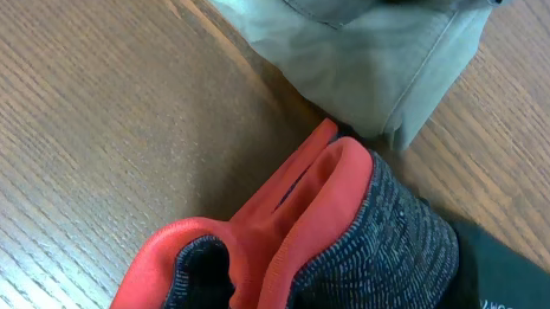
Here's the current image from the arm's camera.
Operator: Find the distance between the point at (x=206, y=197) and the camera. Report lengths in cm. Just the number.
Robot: 20.0
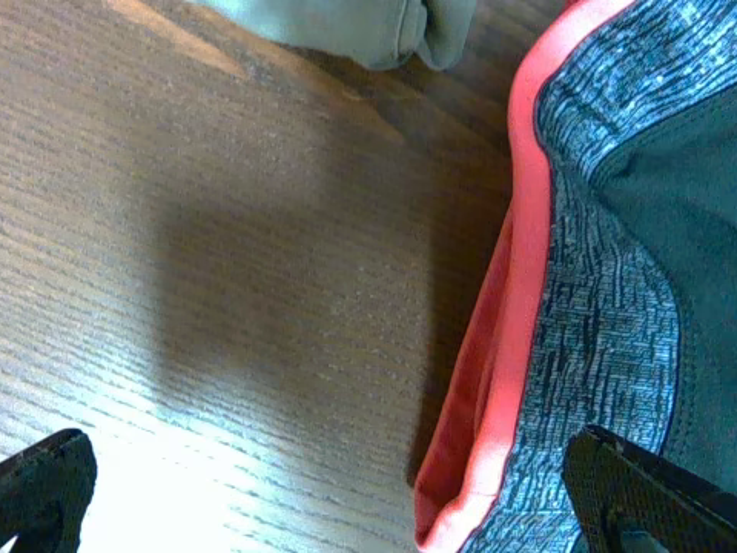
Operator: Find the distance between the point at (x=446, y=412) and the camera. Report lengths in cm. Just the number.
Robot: 17.8
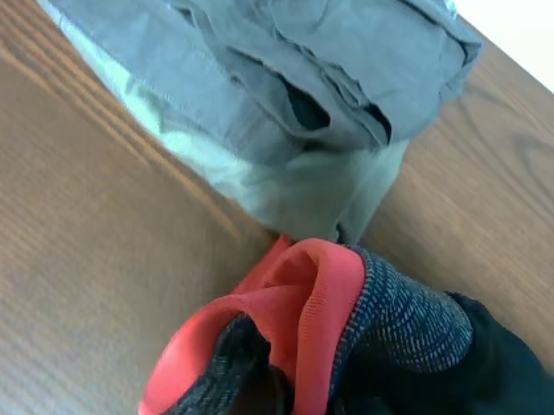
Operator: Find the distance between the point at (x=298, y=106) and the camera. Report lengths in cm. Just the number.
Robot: 23.5
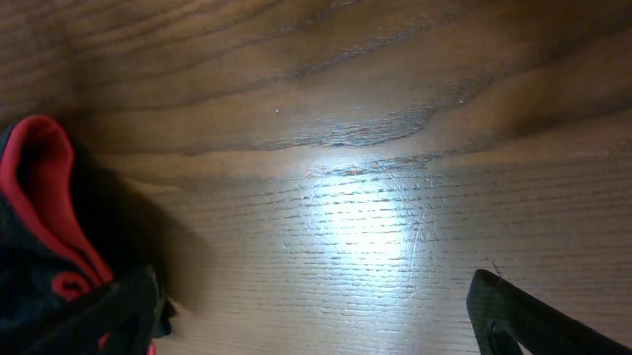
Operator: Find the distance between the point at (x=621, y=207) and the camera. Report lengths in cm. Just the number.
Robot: 12.3
